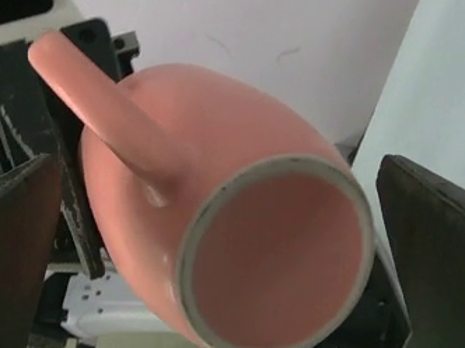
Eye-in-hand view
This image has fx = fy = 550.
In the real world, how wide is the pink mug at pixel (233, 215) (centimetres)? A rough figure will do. approximately 6 centimetres
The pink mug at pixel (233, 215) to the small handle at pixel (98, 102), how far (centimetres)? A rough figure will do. approximately 5 centimetres
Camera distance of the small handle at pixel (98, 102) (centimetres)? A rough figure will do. approximately 14 centimetres
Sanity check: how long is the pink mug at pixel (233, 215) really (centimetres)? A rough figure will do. approximately 12 centimetres
